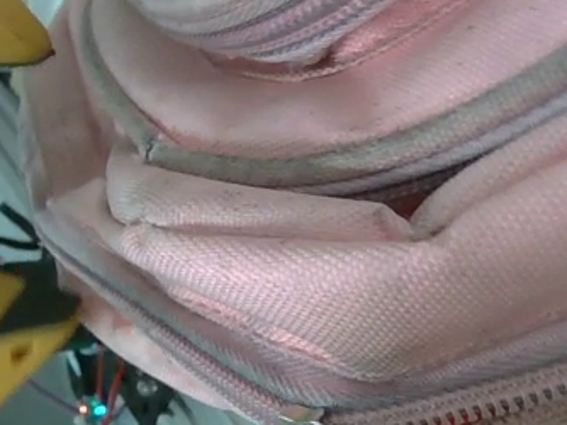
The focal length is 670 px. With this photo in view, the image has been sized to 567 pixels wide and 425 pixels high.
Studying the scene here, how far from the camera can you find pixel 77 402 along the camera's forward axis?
1.681 feet

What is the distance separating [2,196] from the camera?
2.150 ft

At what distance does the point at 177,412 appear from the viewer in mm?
406

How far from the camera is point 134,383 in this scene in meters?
0.431
